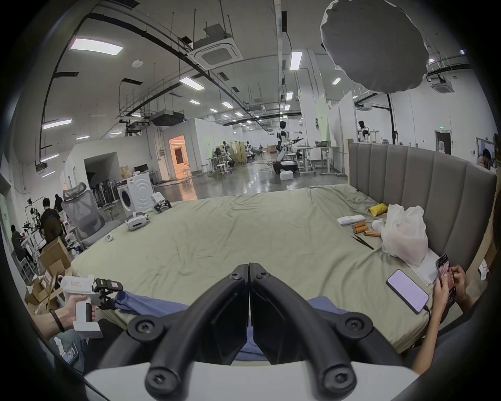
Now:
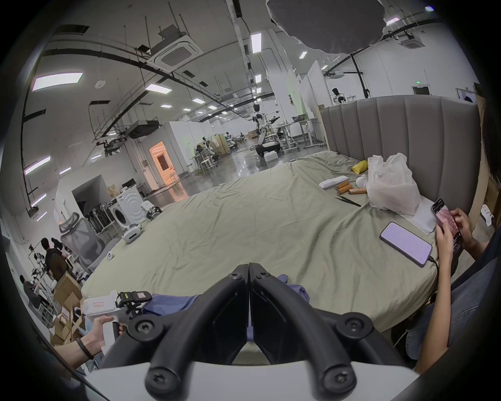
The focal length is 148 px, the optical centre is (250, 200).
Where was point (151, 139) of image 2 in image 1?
[173, 131]
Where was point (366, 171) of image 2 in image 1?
[384, 215]
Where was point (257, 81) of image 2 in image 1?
[288, 98]
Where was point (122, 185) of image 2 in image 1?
[134, 168]
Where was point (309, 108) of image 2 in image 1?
[333, 136]
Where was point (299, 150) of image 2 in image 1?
[315, 175]
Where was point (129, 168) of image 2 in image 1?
[145, 153]
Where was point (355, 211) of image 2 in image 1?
[368, 254]
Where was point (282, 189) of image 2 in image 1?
[300, 216]
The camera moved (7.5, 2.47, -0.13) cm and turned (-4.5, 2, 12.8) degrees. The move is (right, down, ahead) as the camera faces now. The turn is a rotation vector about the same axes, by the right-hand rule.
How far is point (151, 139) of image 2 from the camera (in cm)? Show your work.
In image 1: (173, 131)
Lens distortion: too large to triangulate
Depth: about 613.6 cm
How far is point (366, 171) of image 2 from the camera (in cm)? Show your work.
In image 1: (384, 215)
Lens distortion: too large to triangulate
Depth: about 58.3 cm
